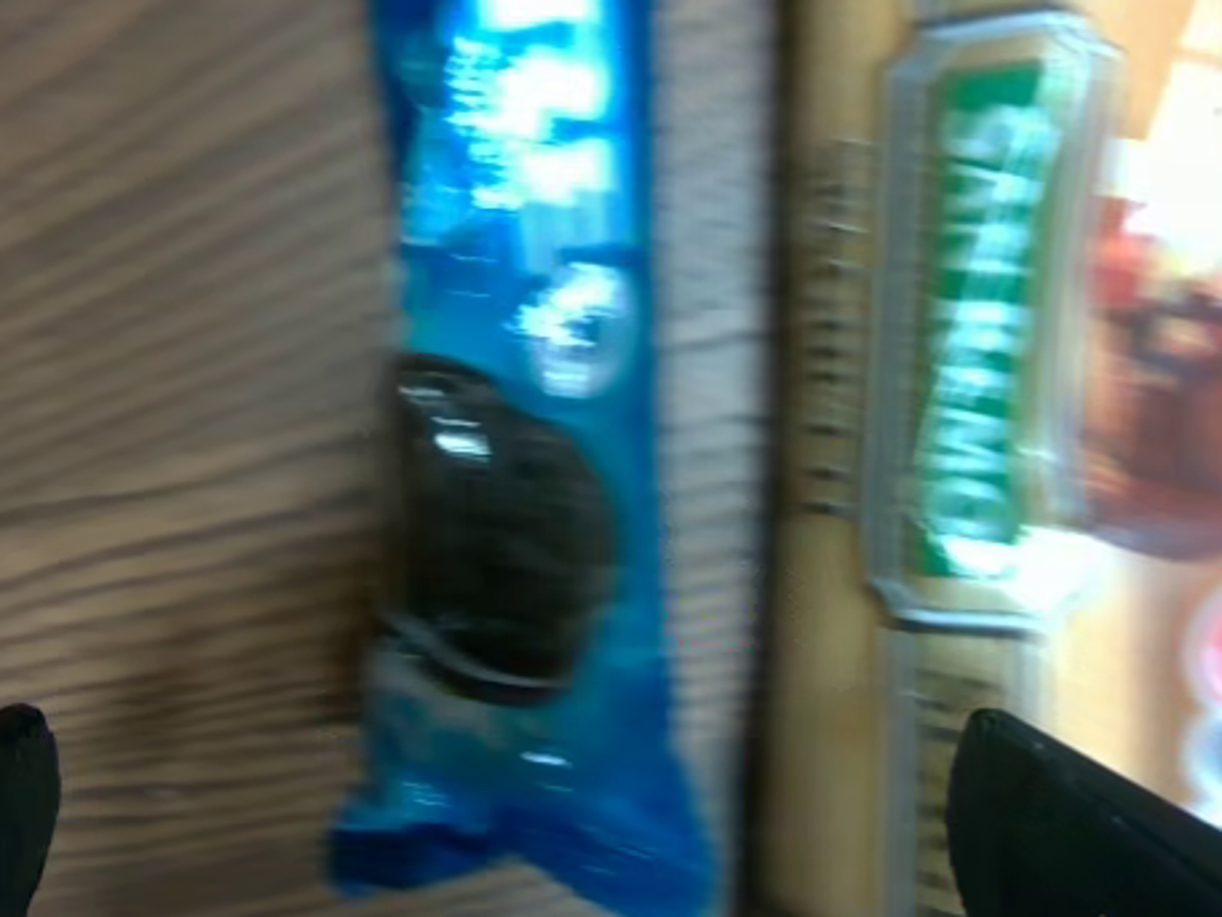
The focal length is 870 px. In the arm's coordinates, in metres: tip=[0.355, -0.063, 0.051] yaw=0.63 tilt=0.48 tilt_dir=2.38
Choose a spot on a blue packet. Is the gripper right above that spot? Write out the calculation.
Blue packet: at (525, 768)
Spot straight below the gripper: (496, 706)
Error right in the picture: about 0.004 m
Error up in the picture: about -0.009 m
Picture right, in the arm's axes = (cos(yaw), sin(yaw)) = (cos(0.63), sin(0.63)) = (0.808, 0.589)
Picture up, in the arm's axes = (-sin(yaw), cos(yaw)) = (-0.589, 0.808)
Move = error right * picture right + error up * picture up = 0.004 * (0.808, 0.589) + (-0.009) * (-0.589, 0.808) = (0.009, -0.005) m
Goal = tip + move = (0.355, -0.063) + (0.009, -0.005) = (0.364, -0.068) m
Length of the move = sqrt(0.009^2 + (-0.005)^2) = 0.010 m
Lined up (within 0.02 m)? 0.010 < 0.02, so yes
